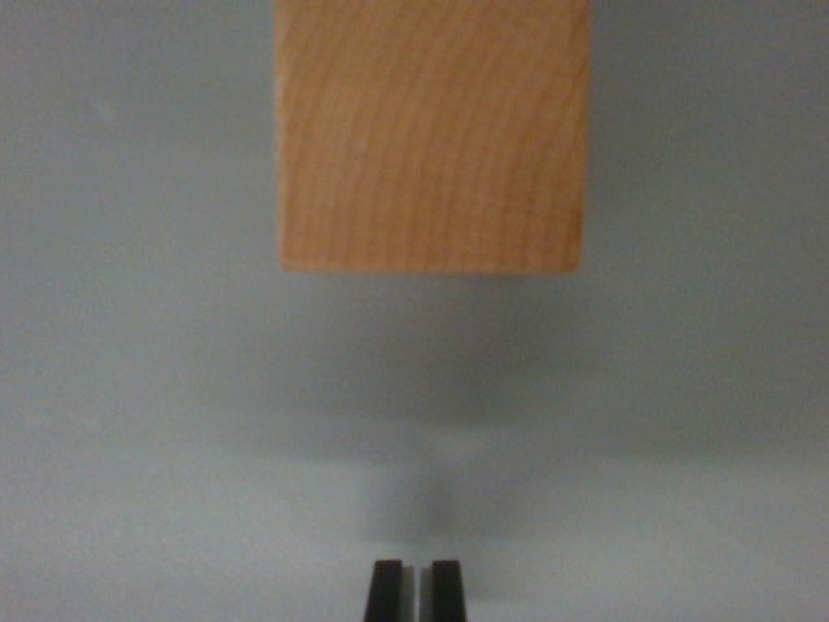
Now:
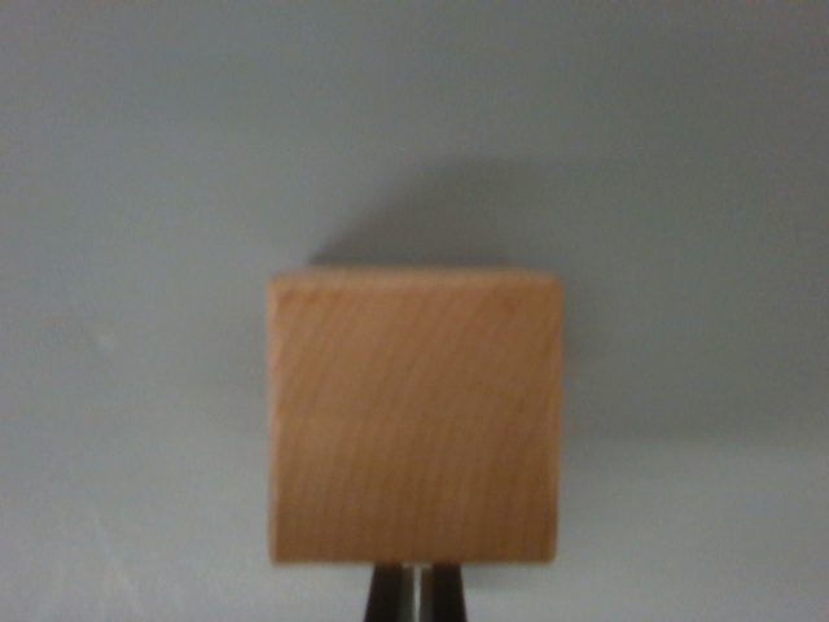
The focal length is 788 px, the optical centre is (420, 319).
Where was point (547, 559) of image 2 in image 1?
[569, 267]
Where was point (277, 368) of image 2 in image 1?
[286, 47]
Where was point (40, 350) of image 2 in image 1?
[38, 117]
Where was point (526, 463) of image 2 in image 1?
[549, 159]
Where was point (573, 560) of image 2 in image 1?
[590, 354]
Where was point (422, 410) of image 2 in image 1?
[440, 97]
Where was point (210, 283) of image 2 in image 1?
[214, 48]
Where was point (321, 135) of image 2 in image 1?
out of view
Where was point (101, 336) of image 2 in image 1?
[101, 103]
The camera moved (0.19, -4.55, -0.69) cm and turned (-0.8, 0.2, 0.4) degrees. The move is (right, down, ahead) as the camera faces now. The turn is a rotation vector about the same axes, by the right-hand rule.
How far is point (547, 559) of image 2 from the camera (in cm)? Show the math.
In image 1: (569, 267)
Lens distortion: small
With the camera's turn undone = (569, 267) rotated by (0.8, -0.2, -0.4) degrees = (566, 255)
Parallax in y = 255 - 559 = -304 px
Pixels from centre = 255 - 319 = -64 px
Depth = (focal length * move down - pixels from centre * move ahead) / parallax = (788 * (-4.55) - (-64) * (-0.69)) / (-304) = (-3585.4 - 44.16) / (-304) = -3629.56 / (-304) = 11.9 cm
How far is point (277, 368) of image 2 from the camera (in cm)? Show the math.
In image 1: (286, 47)
Lens distortion: small
With the camera's turn undone = (286, 47) rotated by (0.8, -0.2, -0.4) degrees = (281, 35)
Parallax in y = 35 - 368 = -333 px
Pixels from centre = 35 - 319 = -284 px
Depth = (focal length * move down - pixels from centre * move ahead) / parallax = (788 * (-4.55) - (-284) * (-0.69)) / (-333) = (-3585.4 - 195.96) / (-333) = -3781.36 / (-333) = 11.4 cm
